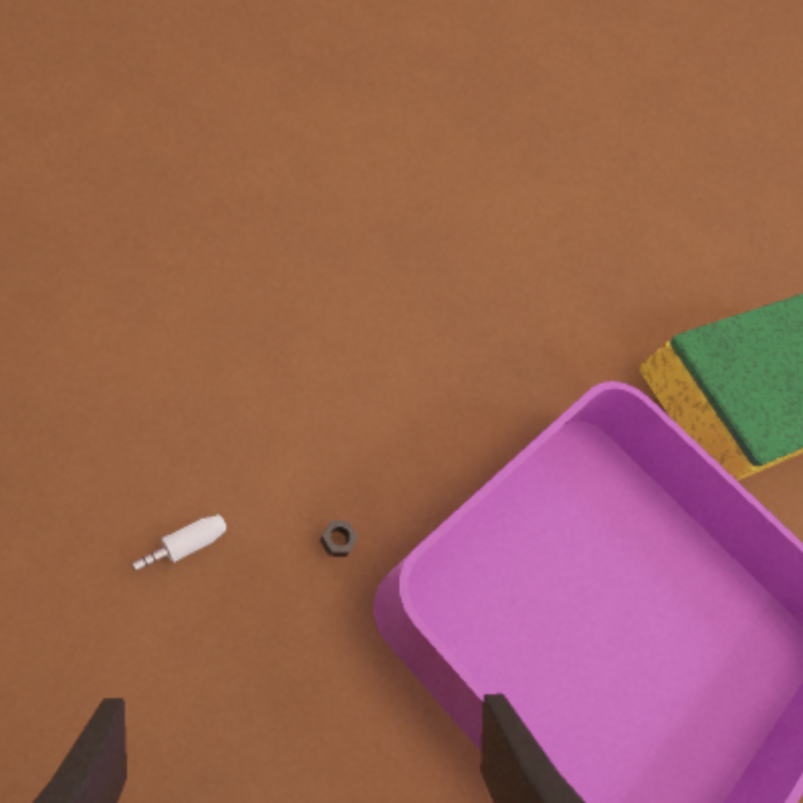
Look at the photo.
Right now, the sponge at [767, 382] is 12.0in from the gripper tips.
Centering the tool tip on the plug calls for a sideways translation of 1.7in left.
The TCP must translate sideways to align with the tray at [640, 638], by 5.6in right.
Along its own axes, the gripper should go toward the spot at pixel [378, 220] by 1.6in right and 5.2in up.
